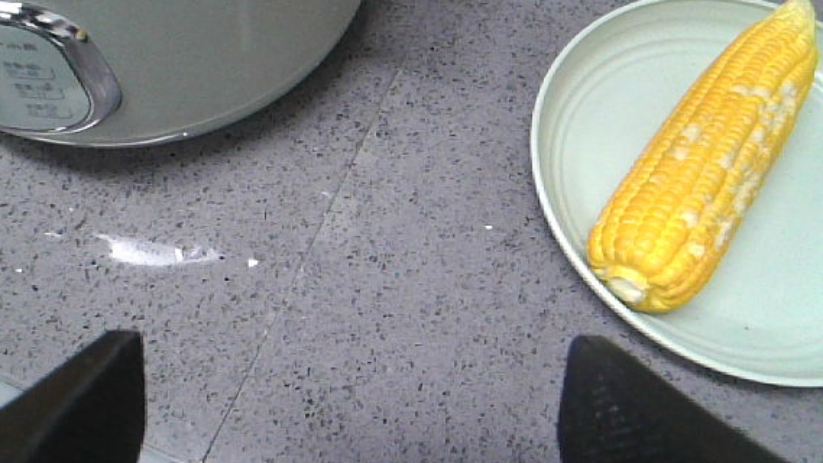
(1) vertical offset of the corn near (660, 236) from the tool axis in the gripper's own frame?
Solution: down 1.6 in
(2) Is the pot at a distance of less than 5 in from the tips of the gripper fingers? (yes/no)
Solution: no
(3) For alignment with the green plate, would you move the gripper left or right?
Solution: right
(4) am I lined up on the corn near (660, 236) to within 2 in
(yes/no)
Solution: no
